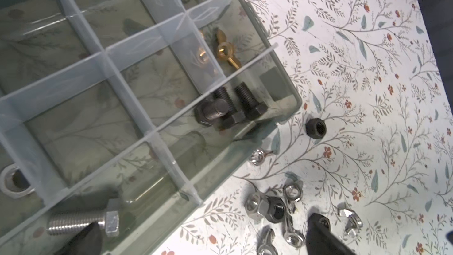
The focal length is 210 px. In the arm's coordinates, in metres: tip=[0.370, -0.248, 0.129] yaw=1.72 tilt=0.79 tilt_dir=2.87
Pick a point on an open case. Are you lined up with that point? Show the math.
Open case: at (285, 97)
Going straight down, the gripper lands at: (158, 199)
Offset right in the picture ≈ 0.129 m
Offset up in the picture ≈ 0.098 m
Picture right, in the arm's axes = (cos(yaw), sin(yaw)) = (cos(1.72), sin(1.72)) = (-0.149, 0.989)
Picture up, in the arm's axes = (-sin(yaw), cos(yaw)) = (-0.989, -0.149)
Move = offset right × picture right + offset up × picture up = 0.129 × (-0.149, 0.989) + 0.098 × (-0.989, -0.149) = (-0.116, 0.113) m
Target = tip + move = (0.370, -0.248) + (-0.116, 0.113) = (0.254, -0.135) m
Length of the move = √((-0.116)² + 0.113²) = 0.162 m
Lined up (within 0.02 m)? 0.162 ≥ 0.02, so no
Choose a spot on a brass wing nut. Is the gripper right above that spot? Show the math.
Brass wing nut: at (223, 51)
Going straight down, the gripper lands at: (158, 199)
Offset right in the picture ≈ 0.064 m
Offset up in the picture ≈ 0.148 m
Picture right, in the arm's axes = (cos(yaw), sin(yaw)) = (cos(1.72), sin(1.72)) = (-0.149, 0.989)
Picture up, in the arm's axes = (-sin(yaw), cos(yaw)) = (-0.989, -0.149)
Move = offset right × picture right + offset up × picture up = 0.064 × (-0.149, 0.989) + 0.148 × (-0.989, -0.149) = (-0.156, 0.041) m
Target = tip + move = (0.370, -0.248) + (-0.156, 0.041) = (0.214, -0.207) m
Length of the move = √((-0.156)² + 0.041²) = 0.161 m
Lined up (within 0.02 m)? 0.161 ≥ 0.02, so no
